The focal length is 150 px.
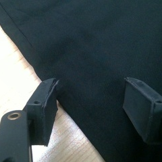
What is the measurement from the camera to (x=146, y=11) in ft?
0.469

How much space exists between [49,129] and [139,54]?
0.088 m

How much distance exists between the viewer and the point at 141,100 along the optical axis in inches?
3.06

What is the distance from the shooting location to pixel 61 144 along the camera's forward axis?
0.349ft

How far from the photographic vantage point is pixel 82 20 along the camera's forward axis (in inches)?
5.47

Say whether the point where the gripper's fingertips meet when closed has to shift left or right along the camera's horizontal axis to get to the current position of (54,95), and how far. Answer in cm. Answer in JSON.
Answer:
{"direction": "left", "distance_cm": 2.2}

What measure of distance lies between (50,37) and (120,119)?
0.085m

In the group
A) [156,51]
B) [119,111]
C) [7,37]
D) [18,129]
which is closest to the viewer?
[18,129]

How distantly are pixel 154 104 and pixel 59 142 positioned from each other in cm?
7.1

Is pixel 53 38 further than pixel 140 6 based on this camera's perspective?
No

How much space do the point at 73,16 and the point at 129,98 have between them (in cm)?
9.7

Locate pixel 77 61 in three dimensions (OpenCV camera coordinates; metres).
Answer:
(-0.003, -0.015, 0.113)

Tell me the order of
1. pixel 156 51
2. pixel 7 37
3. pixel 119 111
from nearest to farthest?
pixel 119 111, pixel 156 51, pixel 7 37

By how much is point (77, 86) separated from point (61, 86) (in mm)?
11

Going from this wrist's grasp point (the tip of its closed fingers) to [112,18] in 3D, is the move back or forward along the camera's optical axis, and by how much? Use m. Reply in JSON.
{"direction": "forward", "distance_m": 0.026}

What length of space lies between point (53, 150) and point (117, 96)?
0.060 meters

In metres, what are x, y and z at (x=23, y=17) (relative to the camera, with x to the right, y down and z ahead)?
(-0.059, -0.066, 0.149)

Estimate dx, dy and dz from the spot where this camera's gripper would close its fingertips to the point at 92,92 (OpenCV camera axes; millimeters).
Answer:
(2, 1, -13)

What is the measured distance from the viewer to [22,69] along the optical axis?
0.128 meters

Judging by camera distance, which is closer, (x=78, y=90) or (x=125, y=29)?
(x=78, y=90)

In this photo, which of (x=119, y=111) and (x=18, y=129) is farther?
(x=119, y=111)

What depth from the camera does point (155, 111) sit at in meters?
0.069

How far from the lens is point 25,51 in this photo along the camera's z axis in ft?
0.436

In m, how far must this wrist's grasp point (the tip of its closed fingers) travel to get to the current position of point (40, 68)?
0.043

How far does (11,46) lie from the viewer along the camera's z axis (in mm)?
139

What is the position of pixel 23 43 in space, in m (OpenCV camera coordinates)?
(-0.055, -0.036, 0.136)

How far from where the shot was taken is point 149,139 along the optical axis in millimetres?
73
